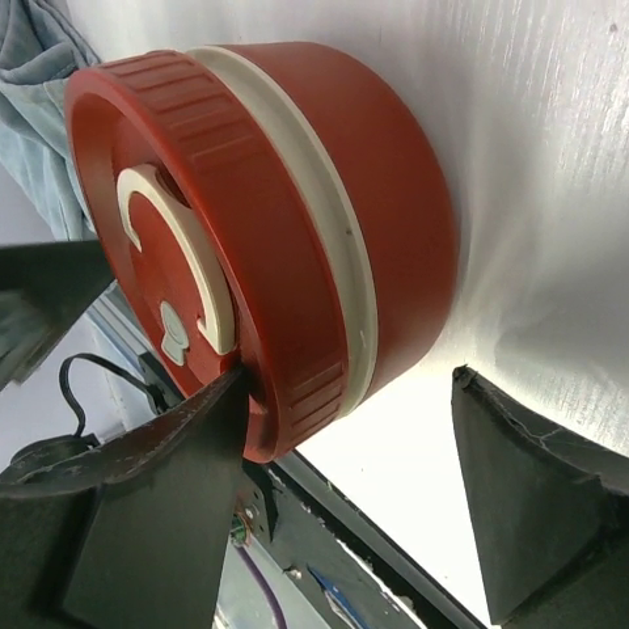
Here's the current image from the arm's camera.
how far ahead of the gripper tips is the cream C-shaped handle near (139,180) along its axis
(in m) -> 0.026 m
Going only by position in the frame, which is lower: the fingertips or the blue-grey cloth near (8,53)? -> The fingertips
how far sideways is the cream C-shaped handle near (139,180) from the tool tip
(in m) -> Left by 0.052 m
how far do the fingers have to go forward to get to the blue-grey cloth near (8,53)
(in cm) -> 21.6 cm
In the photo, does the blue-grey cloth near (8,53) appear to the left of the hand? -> Yep
